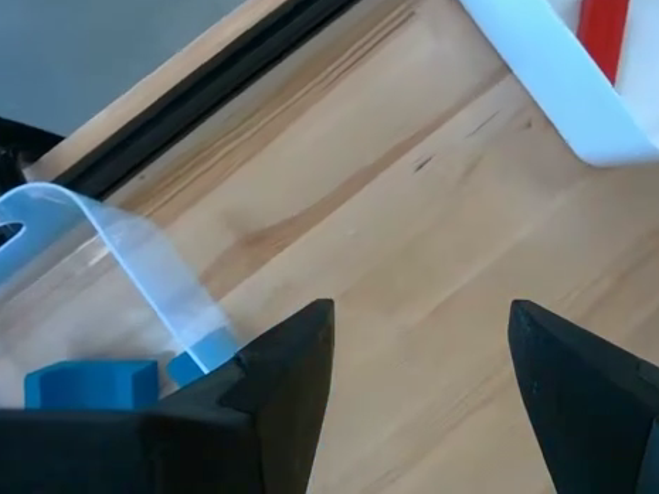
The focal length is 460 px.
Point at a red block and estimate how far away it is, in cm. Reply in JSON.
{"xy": [603, 20], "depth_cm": 28.1}
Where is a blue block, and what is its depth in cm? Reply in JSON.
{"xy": [74, 385], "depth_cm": 26.5}
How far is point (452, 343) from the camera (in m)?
0.29
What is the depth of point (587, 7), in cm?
28.4
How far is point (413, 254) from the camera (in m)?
0.29
